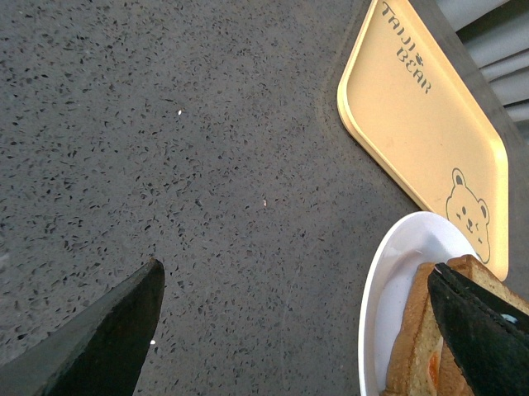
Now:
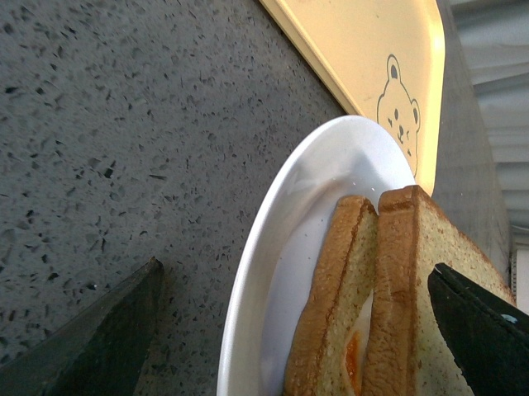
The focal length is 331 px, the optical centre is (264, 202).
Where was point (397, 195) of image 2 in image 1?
[457, 260]
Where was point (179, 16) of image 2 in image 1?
[329, 164]
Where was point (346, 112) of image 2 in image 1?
[420, 208]
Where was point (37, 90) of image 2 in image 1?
[282, 199]
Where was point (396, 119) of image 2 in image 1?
[464, 214]
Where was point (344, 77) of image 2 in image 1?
[418, 187]
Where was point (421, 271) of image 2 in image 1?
hidden
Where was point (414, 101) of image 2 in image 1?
[481, 200]
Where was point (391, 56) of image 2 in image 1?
[455, 169]
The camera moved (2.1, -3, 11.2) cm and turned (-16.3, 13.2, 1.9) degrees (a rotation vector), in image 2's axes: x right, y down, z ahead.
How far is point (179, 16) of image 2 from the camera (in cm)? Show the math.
In image 1: (329, 164)
Lens distortion: small
With the camera's turn undone = (329, 164) rotated by (16.3, -13.2, -1.9) degrees = (250, 63)
Disparity in x = 250 - 179 = 71 px
Pixels from centre = 250 - 264 = -14 px
Depth = (focal length * move right - pixels from centre * move ahead) / disparity = (331 * 2.1 - (-14) * 11.2) / 71 = (695.1 - (-156.8)) / 71 = 851.9 / 71 = 12.0 cm
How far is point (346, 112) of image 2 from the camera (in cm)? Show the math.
In image 1: (420, 208)
Lens distortion: small
With the camera's turn undone = (420, 208) rotated by (16.3, -13.2, -1.9) degrees = (337, 111)
Disparity in x = 337 - 346 = -9 px, too small to triangulate
Depth by eye ≈ 19.9 cm
